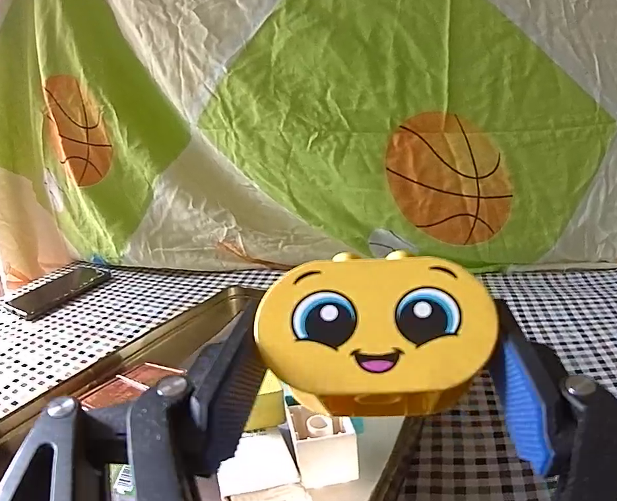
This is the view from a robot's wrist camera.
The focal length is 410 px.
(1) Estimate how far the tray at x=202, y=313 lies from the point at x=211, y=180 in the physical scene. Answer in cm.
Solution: About 22.1 centimeters.
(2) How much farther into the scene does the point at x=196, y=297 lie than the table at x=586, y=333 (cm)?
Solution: Depth difference is 15.8 centimeters.
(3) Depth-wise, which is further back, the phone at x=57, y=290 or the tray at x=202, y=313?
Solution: The phone is further.
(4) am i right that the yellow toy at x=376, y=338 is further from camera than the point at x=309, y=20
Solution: no
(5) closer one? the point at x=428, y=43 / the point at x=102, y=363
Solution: The point at x=102, y=363 is nearer the lens.
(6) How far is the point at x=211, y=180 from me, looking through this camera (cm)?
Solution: I'd estimate 50.6 centimeters.
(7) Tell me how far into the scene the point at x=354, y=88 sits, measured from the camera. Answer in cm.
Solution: 42.4 centimeters or so.
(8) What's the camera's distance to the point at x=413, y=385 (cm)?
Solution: 8.7 centimeters.
